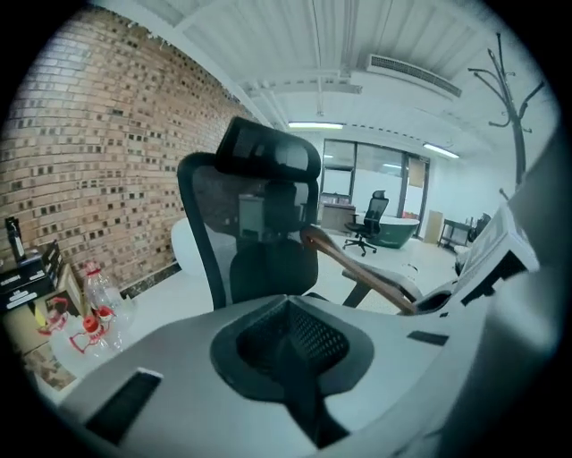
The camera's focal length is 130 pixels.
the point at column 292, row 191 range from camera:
53.2 cm
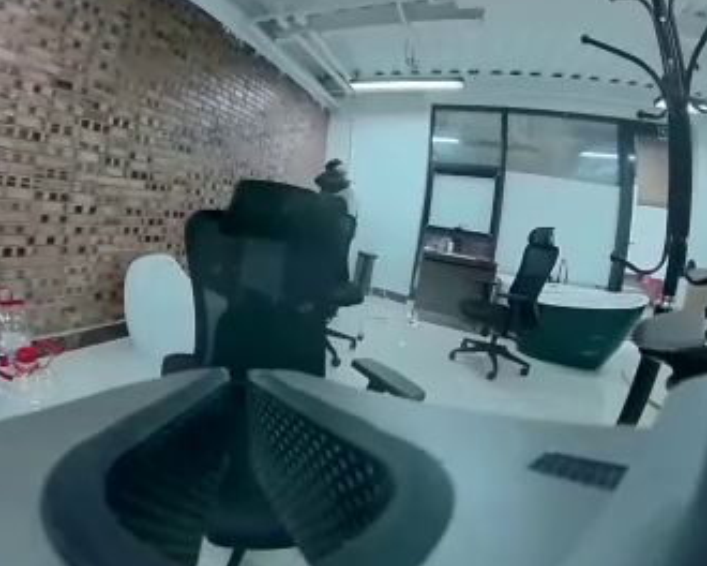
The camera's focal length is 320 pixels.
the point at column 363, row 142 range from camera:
577.3 cm
